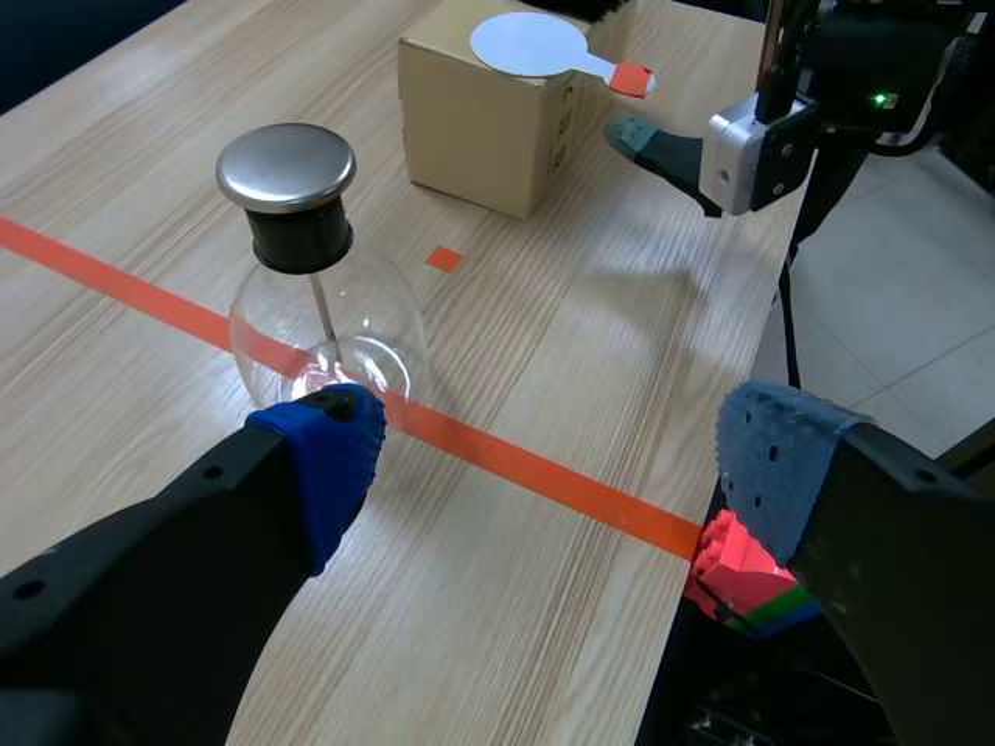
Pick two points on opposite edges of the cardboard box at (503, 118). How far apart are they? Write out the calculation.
Real span ~ 13.8 cm
Opposite edges: (403, 35), (562, 168)
Span in the image = sqrt((562 - 403)**2 + (168 - 35)**2) = 207 px
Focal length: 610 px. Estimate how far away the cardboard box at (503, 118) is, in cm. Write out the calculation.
Depth = focal length * real span / span in the image = 610 * 13.8 / 207 = 40.7 cm
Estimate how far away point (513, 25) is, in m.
0.369
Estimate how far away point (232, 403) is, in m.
0.340
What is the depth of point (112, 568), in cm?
6.6
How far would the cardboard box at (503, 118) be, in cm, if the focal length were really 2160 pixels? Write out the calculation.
Depth = focal length * real span / span in the image = 2160 * 13.8 / 207 = 144.0 cm
